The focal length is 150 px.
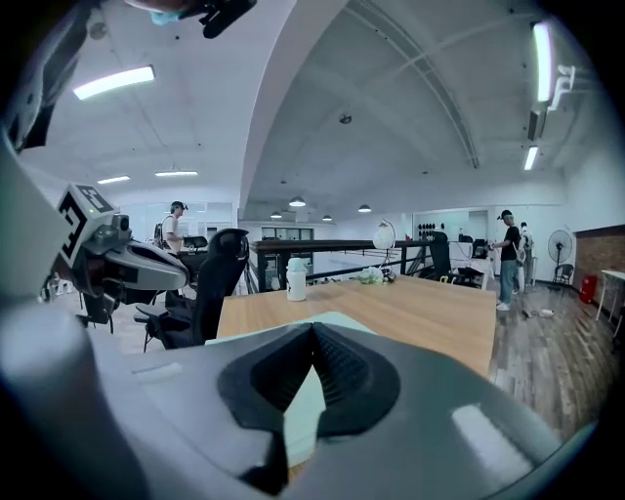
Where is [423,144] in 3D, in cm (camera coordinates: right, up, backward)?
(286.5, 270.0, -276.7)

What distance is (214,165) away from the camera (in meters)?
3.80

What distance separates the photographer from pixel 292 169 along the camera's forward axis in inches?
172.78

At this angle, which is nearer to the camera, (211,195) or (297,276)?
(297,276)

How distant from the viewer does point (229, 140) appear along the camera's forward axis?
2.91 metres

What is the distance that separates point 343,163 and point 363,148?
2.850 feet

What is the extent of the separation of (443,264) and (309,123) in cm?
356.2

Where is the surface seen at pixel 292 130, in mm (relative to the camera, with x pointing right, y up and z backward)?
(-437, 2666, -2773)

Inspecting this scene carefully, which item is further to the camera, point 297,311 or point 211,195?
point 211,195

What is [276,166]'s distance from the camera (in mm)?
4145

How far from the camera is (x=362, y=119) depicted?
2401 millimetres

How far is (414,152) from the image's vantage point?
3206 mm

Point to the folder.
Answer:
(305, 406)

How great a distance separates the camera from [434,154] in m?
3.07

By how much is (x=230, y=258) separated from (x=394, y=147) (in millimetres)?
4507

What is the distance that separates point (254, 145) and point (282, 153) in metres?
2.57

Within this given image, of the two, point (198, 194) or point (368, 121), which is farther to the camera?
point (198, 194)

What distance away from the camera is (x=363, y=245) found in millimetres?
1153
